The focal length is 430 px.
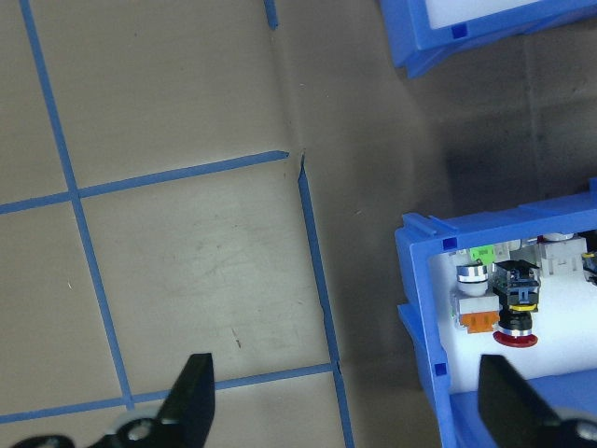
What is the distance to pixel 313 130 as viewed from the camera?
439 millimetres

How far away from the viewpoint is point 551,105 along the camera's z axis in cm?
42.8

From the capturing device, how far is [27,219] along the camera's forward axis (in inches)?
18.20

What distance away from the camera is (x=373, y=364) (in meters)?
0.475

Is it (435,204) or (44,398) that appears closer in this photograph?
(435,204)

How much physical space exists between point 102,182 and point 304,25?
26.3 centimetres

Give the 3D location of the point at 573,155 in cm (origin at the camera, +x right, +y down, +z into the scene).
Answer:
(27.3, -7.0, 43.5)

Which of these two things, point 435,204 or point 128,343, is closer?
point 435,204

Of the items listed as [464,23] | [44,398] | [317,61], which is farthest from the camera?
[44,398]

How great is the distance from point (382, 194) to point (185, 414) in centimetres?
36.4

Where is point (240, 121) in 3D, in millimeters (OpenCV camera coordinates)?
(-64, -105, 440)

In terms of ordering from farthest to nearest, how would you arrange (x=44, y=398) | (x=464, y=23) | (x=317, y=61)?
(x=44, y=398), (x=317, y=61), (x=464, y=23)

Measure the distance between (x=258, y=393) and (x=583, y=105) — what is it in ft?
1.488

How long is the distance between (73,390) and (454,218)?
464mm

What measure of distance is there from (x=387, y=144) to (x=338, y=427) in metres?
0.319

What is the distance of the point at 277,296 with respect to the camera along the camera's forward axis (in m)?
0.467

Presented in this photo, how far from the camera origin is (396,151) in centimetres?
44.0

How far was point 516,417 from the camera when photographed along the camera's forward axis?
0.113 meters

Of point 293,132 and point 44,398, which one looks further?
point 44,398

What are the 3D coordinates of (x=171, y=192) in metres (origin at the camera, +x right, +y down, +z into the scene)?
(-0.138, -0.033, 0.454)

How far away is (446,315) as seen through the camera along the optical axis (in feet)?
1.452

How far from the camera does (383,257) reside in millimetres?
457

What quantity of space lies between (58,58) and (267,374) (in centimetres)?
39.8
